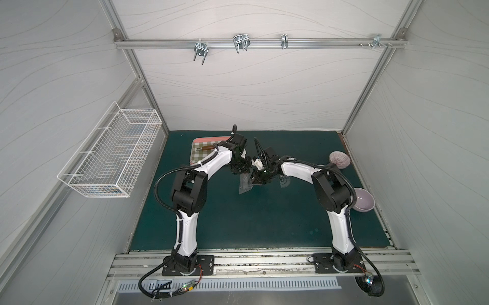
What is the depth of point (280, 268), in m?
0.75
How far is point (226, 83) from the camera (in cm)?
99.6
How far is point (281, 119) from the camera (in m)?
1.23
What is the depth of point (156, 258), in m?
0.78
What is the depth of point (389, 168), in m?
0.79
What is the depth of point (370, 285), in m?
0.73
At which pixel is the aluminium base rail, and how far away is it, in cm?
(136, 265), 75.9 cm
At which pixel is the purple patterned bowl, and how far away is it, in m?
(341, 160), 1.065 m
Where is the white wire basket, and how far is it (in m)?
(108, 161), 0.693 m
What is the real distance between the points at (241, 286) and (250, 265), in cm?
7.9
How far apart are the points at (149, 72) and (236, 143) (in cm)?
59.9
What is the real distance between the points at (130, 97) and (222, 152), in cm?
52.7
